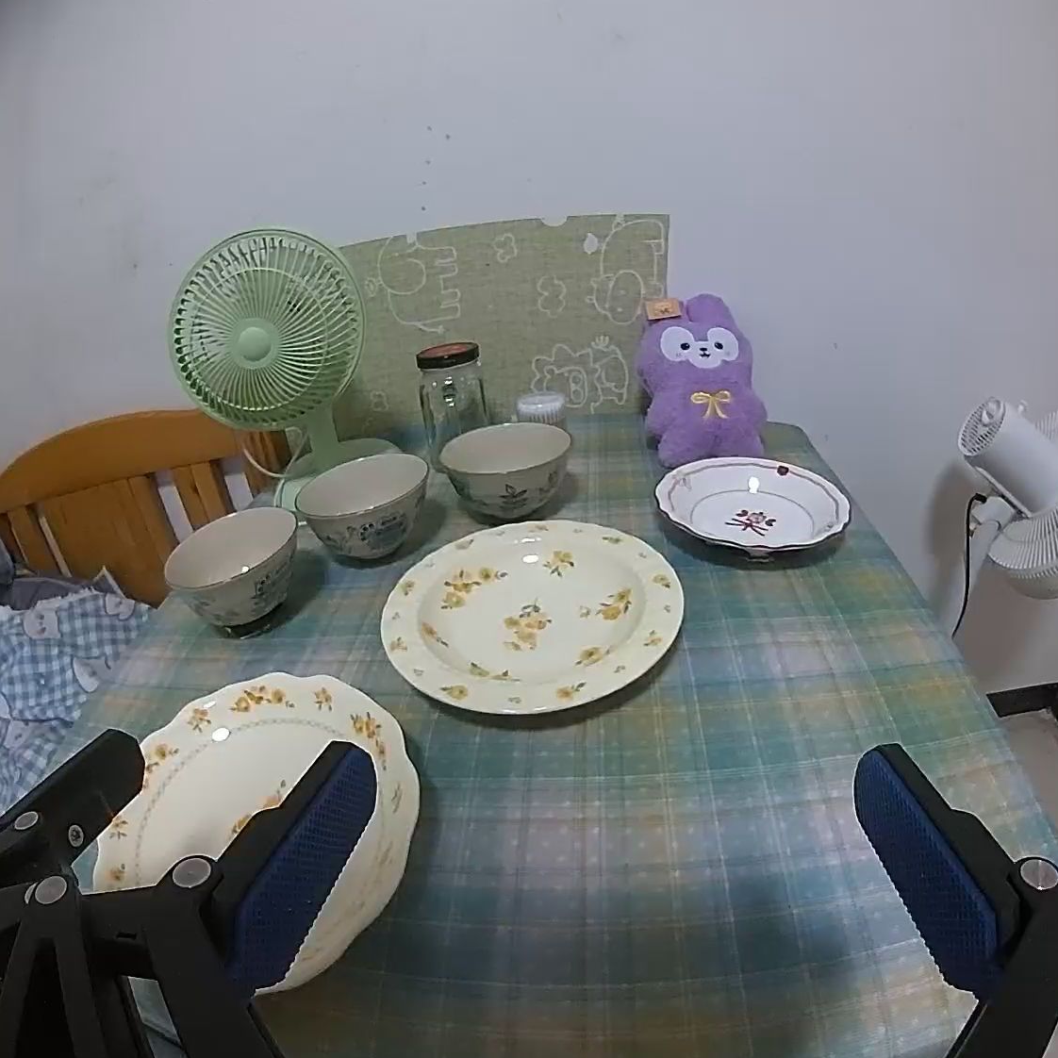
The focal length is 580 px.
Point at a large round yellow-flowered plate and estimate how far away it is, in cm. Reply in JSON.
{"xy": [520, 619], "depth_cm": 41.8}
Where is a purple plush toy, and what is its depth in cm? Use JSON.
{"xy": [693, 363], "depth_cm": 60.9}
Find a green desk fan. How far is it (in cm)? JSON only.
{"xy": [269, 316], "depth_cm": 43.2}
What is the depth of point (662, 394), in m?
0.626
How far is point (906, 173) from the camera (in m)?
0.550
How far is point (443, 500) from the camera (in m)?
0.597
